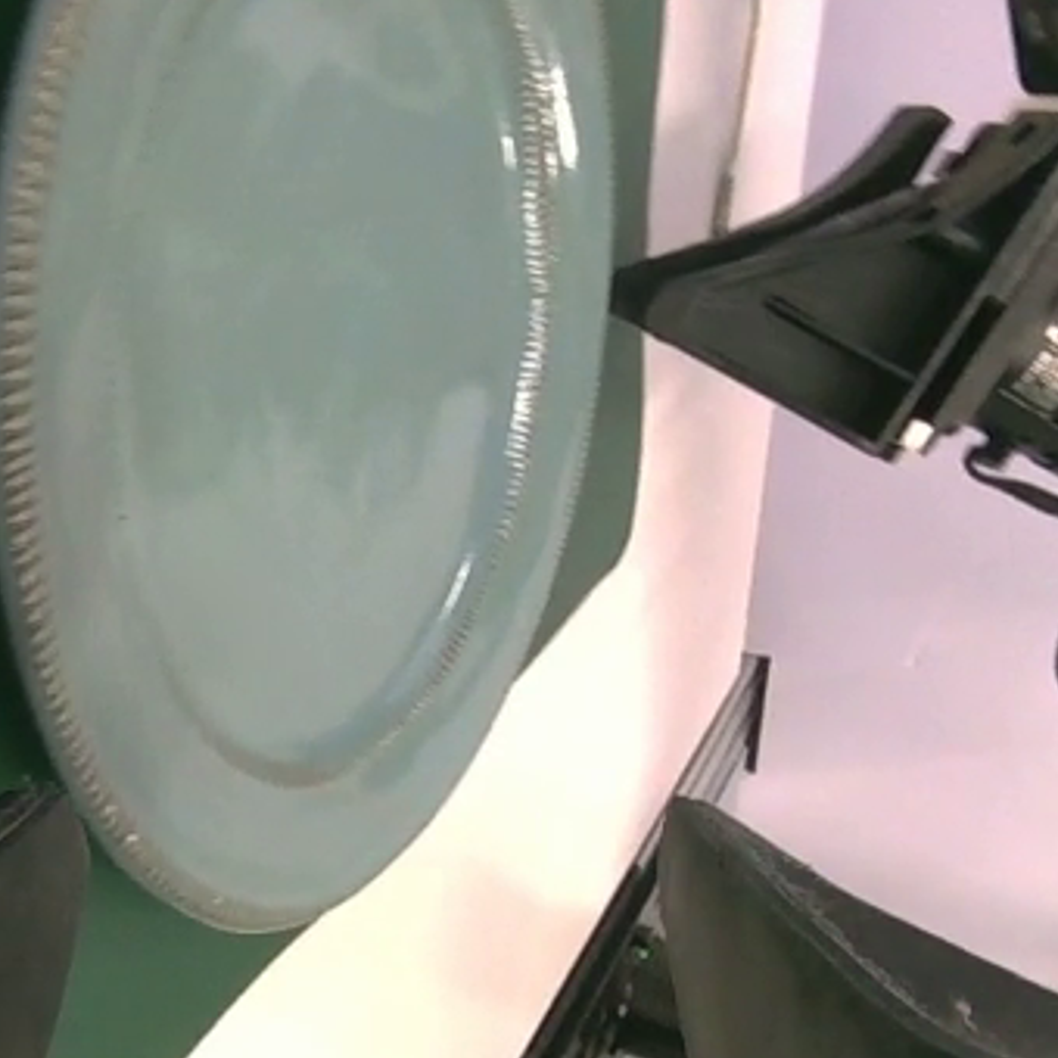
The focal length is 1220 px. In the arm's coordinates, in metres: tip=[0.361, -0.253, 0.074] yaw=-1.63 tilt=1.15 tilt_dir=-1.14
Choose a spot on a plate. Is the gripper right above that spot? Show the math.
Plate: at (306, 194)
Where the gripper would land: (39, 719)
Error right in the image ≈ 0.084 m
Error up in the image ≈ 0.064 m
Image right, in the arm's axes = (cos(yaw), sin(yaw)) = (cos(-1.63), sin(-1.63)) = (-0.059, -0.998)
Image up, in the arm's axes = (-sin(yaw), cos(yaw)) = (0.998, -0.059)
Move = error right × image right + error up × image up = 0.084 × (-0.059, -0.998) + 0.064 × (0.998, -0.059) = (0.059, -0.088) m
Goal = tip + move = (0.361, -0.253) + (0.059, -0.088) = (0.420, -0.341) m
Length of the move = √(0.059² + (-0.088)²) = 0.106 m
Lined up (within 0.02 m)? 0.106 ≥ 0.02, so no
